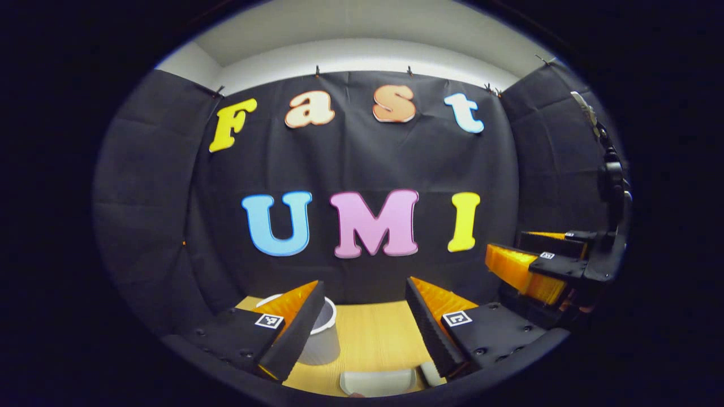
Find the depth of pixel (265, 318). It's 0.063 m away.
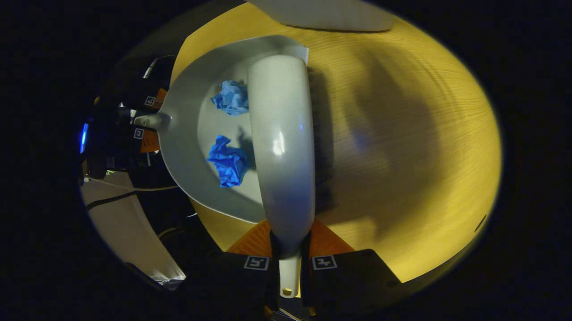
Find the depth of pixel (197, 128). It's 0.163 m away.
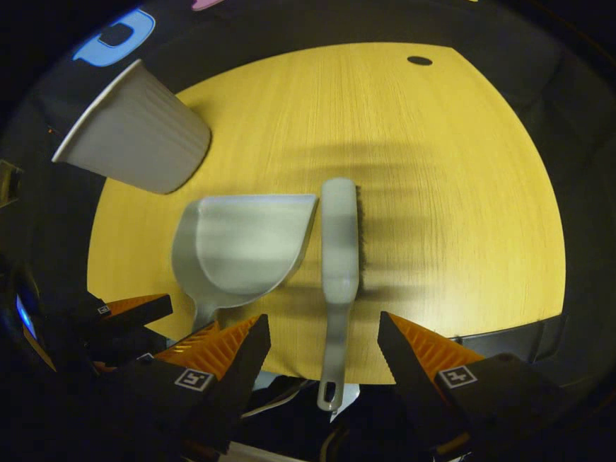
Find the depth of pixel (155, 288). It's 0.264 m away.
